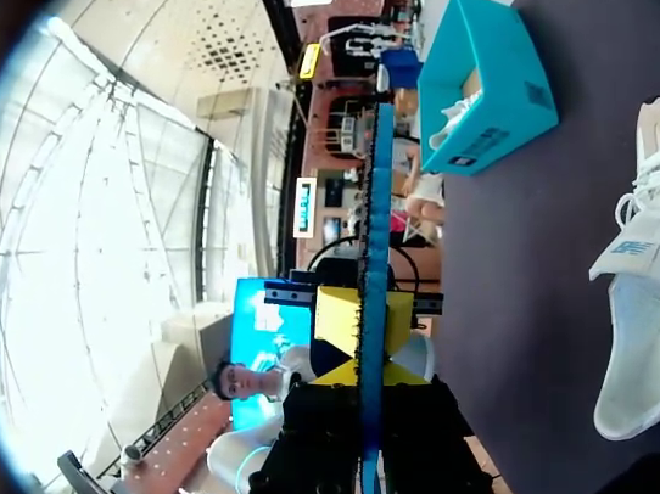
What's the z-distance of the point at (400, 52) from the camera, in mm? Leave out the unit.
2660
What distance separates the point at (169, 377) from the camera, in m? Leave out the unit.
4.224
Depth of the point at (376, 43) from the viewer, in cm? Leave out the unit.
413.3
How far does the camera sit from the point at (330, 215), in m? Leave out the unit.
6.990
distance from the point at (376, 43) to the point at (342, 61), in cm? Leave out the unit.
127.8
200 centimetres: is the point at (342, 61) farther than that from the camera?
yes
